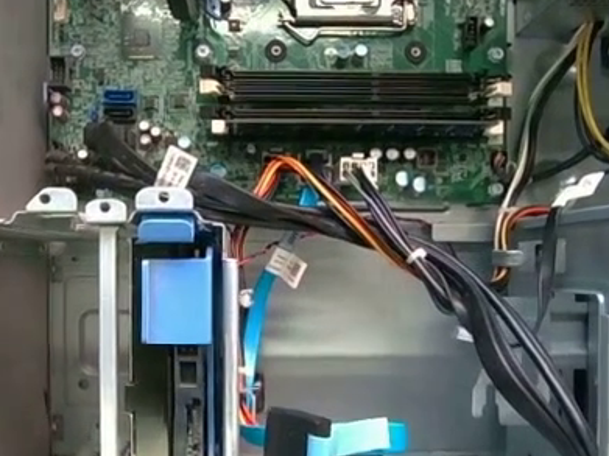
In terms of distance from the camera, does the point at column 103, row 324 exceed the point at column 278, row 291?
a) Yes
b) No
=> b) No
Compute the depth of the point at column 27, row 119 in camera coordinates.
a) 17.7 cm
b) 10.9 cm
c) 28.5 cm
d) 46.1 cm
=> c) 28.5 cm
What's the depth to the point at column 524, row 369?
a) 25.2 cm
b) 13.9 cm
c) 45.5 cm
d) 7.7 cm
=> a) 25.2 cm
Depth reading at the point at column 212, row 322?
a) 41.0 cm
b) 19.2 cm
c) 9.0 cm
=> b) 19.2 cm
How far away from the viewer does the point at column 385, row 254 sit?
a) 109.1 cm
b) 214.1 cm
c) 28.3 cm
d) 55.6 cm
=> c) 28.3 cm
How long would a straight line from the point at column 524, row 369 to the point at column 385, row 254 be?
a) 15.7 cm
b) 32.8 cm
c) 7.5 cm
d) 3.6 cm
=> c) 7.5 cm
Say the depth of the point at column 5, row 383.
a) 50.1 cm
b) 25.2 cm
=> b) 25.2 cm
